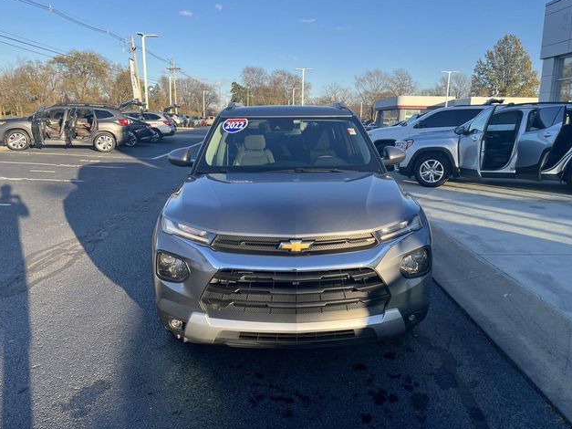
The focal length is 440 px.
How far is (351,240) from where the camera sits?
266cm

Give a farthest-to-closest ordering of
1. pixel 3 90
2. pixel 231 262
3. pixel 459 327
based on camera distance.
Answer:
pixel 3 90 > pixel 459 327 > pixel 231 262

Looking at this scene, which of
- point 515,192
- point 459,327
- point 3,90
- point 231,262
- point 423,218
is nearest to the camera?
point 231,262

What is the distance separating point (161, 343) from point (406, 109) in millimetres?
58914

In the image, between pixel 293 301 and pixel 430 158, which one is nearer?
pixel 293 301

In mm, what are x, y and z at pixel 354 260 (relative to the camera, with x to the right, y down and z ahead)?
(397, 267, 2565)

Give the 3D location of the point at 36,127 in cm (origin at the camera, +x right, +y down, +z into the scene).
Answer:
(-1008, -353, 1798)

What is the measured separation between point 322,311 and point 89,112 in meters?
18.5

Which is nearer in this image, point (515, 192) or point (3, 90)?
point (515, 192)

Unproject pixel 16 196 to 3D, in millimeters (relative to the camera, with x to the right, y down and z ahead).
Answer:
(-5445, -361, 8997)

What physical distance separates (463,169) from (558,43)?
13.0 metres

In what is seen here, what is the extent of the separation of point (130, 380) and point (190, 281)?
834mm

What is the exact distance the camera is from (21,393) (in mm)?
2718

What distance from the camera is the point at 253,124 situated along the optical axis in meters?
4.43

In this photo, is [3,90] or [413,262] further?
[3,90]

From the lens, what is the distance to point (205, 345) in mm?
3013

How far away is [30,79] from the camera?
164 ft

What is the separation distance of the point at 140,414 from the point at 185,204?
1.32 metres

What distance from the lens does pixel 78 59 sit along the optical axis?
54.3 meters

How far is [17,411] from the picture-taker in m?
2.56

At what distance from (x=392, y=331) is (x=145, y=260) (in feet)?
11.0

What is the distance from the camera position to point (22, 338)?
3384 mm

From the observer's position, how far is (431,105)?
5940cm
